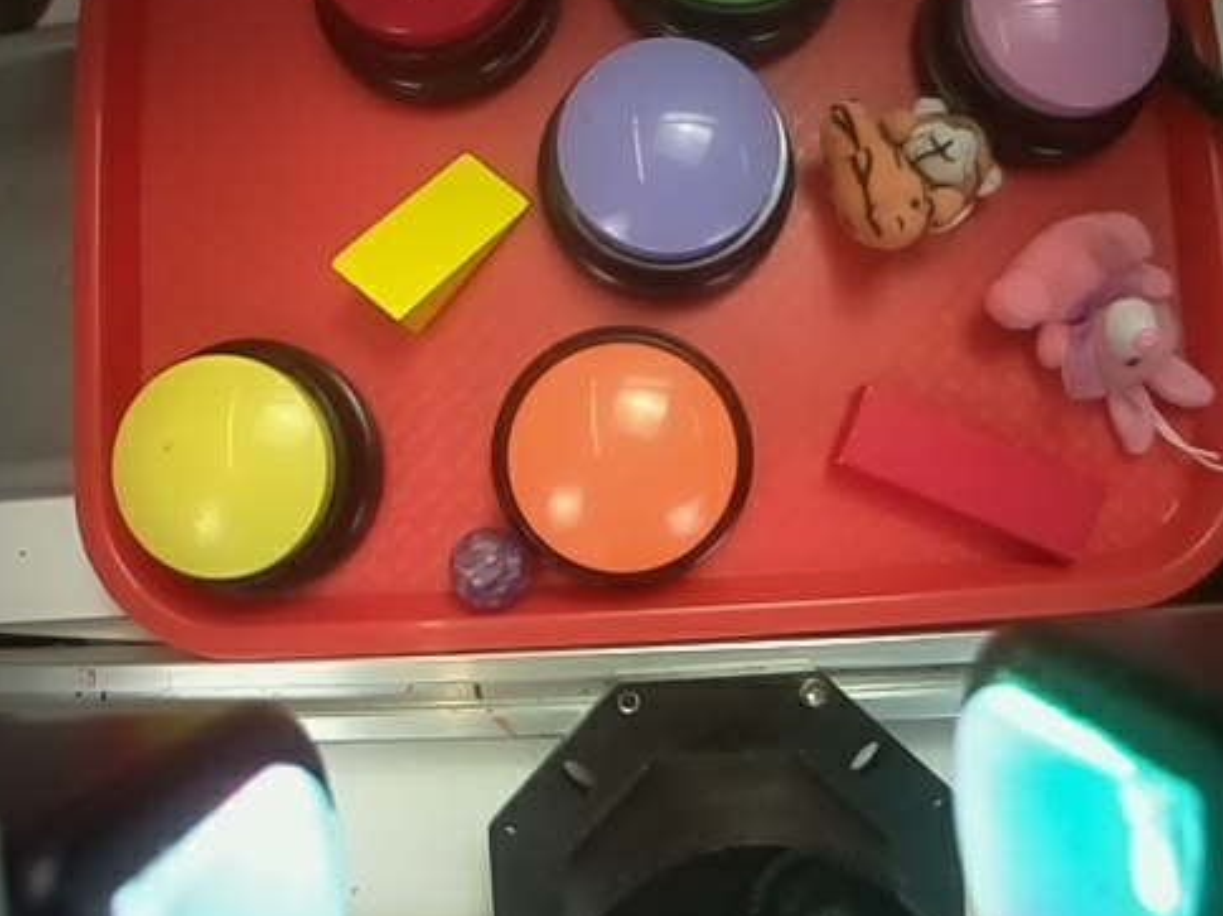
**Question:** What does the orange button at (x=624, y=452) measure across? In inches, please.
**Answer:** 3.2 inches.

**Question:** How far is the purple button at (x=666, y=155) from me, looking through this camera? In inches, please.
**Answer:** 10.2 inches.

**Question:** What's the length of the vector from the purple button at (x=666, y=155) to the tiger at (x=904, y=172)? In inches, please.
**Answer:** 3.0 inches.

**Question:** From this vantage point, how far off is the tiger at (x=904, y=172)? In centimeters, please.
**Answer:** 26.7 centimeters.

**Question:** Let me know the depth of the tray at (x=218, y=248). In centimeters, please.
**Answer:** 29.0 centimeters.

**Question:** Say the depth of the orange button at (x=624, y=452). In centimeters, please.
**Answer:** 25.7 centimeters.

